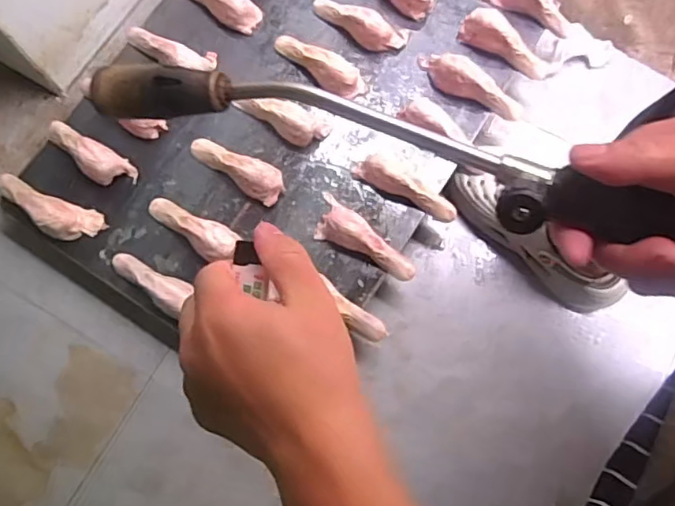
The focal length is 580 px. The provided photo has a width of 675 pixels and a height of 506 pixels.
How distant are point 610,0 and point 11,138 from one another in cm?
105.1

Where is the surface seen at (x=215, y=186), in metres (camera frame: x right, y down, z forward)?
(-0.165, -0.090, 0.792)

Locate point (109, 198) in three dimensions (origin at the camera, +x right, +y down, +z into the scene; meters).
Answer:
(-0.308, -0.074, 0.789)

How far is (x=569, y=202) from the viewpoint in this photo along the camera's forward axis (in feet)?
0.916

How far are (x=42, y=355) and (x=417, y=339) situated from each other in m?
0.505

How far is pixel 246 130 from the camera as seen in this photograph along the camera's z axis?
0.802 metres

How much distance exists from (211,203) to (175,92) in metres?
0.486

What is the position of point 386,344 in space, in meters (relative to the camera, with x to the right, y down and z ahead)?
(0.067, 0.125, 0.793)

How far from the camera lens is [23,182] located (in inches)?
30.41

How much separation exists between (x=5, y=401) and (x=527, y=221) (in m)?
0.756

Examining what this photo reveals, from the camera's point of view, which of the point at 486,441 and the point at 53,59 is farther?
the point at 53,59

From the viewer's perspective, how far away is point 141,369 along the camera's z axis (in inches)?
31.11

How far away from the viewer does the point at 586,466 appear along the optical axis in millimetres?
767

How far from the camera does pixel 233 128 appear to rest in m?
0.807

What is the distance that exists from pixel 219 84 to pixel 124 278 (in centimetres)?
51.2

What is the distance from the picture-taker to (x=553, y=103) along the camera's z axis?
89.9cm

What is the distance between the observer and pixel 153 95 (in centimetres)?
31.0

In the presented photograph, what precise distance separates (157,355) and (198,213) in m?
0.201

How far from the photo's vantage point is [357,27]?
81.5 cm

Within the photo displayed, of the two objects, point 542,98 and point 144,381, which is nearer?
point 144,381

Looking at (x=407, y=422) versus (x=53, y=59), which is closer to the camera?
(x=407, y=422)
